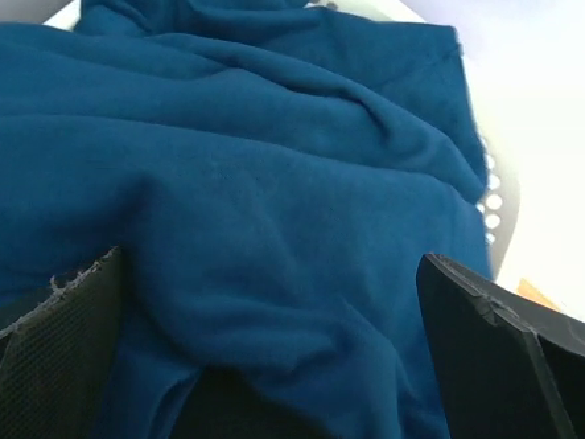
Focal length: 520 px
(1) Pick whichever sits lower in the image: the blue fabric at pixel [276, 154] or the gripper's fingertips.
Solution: the gripper's fingertips
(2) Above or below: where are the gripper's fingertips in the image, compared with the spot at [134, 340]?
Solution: above
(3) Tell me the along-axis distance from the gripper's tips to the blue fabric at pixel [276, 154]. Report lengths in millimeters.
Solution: 37
